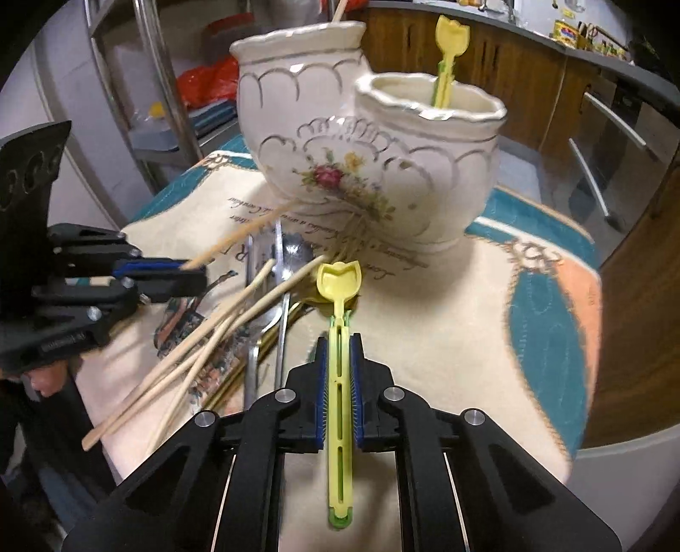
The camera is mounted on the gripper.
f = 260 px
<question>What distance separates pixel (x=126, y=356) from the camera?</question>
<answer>13.5 centimetres.</answer>
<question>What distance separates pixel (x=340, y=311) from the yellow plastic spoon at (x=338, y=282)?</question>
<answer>1.9 centimetres.</answer>
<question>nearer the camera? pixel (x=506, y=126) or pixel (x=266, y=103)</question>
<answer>Pixel (x=266, y=103).</answer>
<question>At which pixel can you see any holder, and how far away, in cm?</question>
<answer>(x=374, y=169), 12.5 centimetres</answer>
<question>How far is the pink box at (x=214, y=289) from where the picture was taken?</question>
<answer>The camera can't see the pink box from here.</answer>
